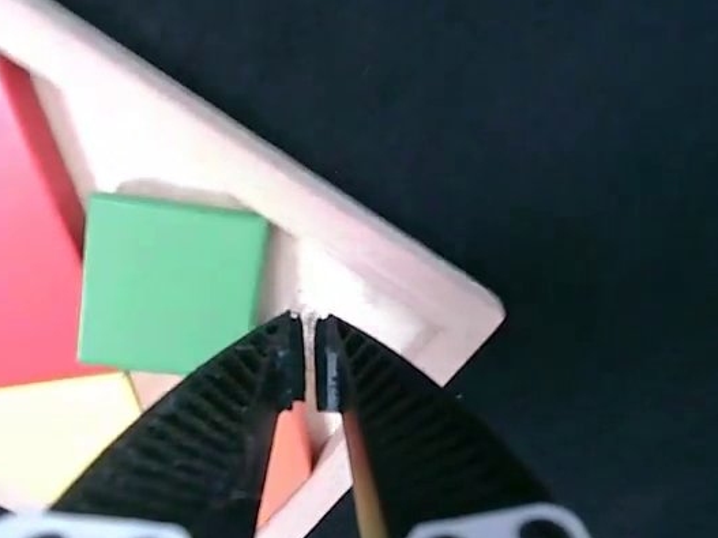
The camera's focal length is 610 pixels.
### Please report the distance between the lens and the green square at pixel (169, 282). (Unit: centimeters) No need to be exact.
13 centimeters

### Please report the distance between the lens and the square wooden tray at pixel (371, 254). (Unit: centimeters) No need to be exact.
13 centimeters

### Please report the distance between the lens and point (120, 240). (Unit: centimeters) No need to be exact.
13 centimeters

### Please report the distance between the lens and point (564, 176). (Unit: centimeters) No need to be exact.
13 centimeters

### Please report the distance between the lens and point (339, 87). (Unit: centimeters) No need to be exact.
12 centimeters

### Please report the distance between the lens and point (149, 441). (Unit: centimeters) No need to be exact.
9 centimeters

